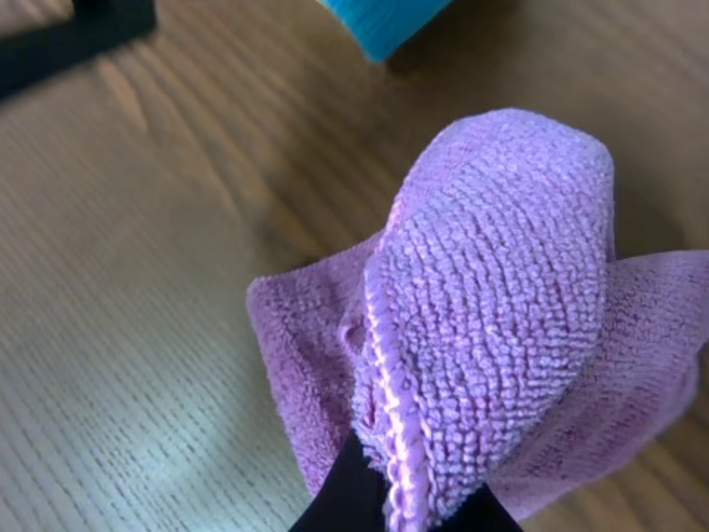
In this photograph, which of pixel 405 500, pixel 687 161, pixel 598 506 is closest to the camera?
pixel 405 500

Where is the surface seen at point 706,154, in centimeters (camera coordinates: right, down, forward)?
(16.5, -5.2, 20.9)

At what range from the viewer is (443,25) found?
0.822ft

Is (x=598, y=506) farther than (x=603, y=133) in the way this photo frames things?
No

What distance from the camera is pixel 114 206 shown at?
0.251 meters

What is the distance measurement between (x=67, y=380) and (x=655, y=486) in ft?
0.842

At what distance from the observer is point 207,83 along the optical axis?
10.36 inches

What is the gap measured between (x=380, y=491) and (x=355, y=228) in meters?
0.173

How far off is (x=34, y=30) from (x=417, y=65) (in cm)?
17.6

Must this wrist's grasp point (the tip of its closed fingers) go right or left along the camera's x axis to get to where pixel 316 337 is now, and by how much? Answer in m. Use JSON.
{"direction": "left", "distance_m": 0.024}

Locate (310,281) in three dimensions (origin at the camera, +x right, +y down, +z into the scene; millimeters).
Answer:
(-19, 7, 222)

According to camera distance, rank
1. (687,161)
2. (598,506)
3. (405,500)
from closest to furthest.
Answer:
(405,500) < (598,506) < (687,161)

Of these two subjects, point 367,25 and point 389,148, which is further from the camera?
point 389,148

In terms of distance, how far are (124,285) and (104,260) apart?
1.8 centimetres

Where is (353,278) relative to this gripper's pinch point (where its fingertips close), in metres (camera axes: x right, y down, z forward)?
(-0.008, -0.029, 0.124)

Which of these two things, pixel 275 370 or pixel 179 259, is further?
pixel 179 259

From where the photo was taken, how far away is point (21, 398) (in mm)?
231

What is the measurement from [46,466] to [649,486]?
254mm

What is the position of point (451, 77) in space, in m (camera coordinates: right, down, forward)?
(0.050, -0.097, 0.241)

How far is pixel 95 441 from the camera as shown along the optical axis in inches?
8.66

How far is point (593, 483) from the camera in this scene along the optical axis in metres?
0.181

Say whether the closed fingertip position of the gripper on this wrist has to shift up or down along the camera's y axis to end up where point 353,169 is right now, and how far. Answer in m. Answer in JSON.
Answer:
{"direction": "up", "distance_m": 0.082}

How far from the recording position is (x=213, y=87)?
0.262 metres

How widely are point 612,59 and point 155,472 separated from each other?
289 mm

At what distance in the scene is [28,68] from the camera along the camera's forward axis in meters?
0.105

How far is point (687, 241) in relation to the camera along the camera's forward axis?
201 millimetres

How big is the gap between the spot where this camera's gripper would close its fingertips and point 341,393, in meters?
0.112
